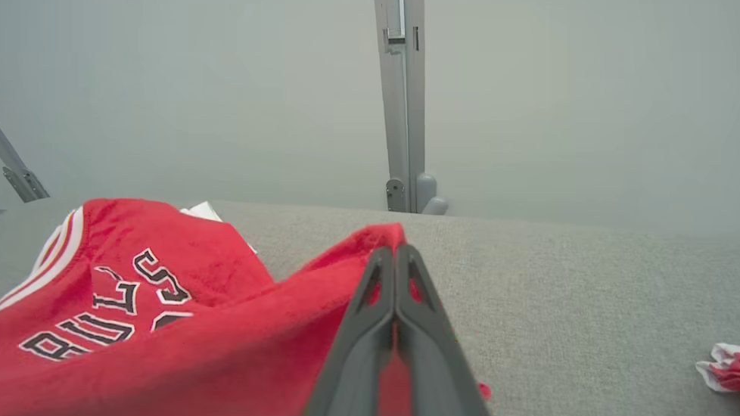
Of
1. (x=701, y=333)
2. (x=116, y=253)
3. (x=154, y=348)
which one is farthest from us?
(x=116, y=253)

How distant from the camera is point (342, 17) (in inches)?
23.57

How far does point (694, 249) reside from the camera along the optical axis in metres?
0.35

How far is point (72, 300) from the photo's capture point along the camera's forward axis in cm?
30.0

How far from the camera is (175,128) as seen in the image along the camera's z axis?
2.613 ft

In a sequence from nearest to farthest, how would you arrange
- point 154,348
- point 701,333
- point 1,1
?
point 154,348 < point 701,333 < point 1,1

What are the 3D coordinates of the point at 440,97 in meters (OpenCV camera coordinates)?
(0.121, -0.187, 0.643)

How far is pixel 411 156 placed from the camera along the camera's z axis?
71.5cm

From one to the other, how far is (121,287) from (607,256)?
16.75 inches

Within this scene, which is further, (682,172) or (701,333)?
(682,172)

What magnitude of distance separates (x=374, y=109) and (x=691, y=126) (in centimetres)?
51.4

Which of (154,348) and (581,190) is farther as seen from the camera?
(581,190)

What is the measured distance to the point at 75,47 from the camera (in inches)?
29.10

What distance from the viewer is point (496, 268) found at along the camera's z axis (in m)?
0.34

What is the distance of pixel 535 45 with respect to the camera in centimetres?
56.2

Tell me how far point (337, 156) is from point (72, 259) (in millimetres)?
487

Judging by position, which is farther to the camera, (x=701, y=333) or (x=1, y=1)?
(x=1, y=1)

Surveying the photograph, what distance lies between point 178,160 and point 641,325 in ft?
2.87

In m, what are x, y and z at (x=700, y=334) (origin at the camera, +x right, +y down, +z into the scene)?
(0.246, 0.094, 0.259)

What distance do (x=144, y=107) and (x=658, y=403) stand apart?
918mm

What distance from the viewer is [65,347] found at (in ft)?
0.83

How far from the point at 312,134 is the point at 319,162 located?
61 millimetres

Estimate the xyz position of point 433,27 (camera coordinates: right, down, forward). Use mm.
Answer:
(99, -278, 584)
